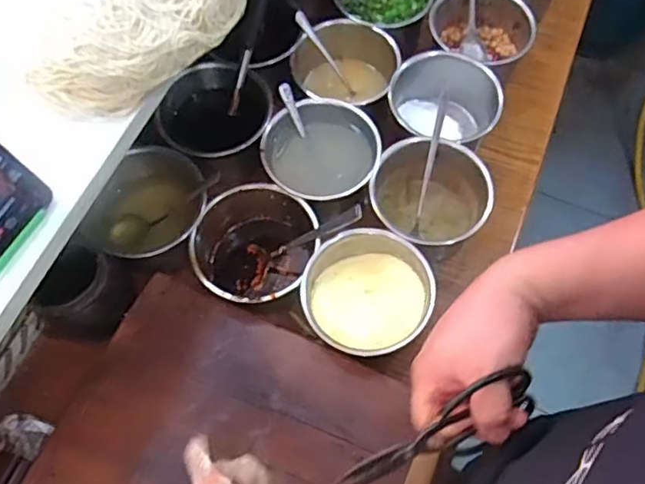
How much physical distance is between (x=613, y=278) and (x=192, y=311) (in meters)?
0.406

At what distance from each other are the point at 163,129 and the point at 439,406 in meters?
0.435

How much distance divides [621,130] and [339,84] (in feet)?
3.924

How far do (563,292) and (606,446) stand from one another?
7.03 inches

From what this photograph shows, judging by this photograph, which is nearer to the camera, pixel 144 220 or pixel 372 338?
pixel 372 338

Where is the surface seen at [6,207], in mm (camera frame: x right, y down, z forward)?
(-224, -25, 439)

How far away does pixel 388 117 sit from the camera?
68.8 cm

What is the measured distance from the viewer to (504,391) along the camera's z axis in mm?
406

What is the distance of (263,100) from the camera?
0.732 metres

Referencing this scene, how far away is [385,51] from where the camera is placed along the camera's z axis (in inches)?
29.81

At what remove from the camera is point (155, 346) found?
0.611 meters

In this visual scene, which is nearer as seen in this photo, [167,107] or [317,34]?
[167,107]

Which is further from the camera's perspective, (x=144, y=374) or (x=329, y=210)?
(x=329, y=210)

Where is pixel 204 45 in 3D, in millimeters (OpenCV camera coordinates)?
(-97, -163, 504)

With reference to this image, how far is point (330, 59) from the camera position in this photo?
765mm

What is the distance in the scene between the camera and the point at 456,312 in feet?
1.418

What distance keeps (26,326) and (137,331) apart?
0.432 feet

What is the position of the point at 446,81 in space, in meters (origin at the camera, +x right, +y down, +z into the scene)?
(0.160, -0.207, 0.756)

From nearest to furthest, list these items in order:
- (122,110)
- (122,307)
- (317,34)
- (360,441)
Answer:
(122,110), (360,441), (122,307), (317,34)

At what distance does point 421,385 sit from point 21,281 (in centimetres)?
30.6

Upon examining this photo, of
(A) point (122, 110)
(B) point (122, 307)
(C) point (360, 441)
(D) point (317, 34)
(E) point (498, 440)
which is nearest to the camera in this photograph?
(E) point (498, 440)

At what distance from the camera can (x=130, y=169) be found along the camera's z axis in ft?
2.231

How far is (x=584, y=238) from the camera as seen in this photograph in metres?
0.416
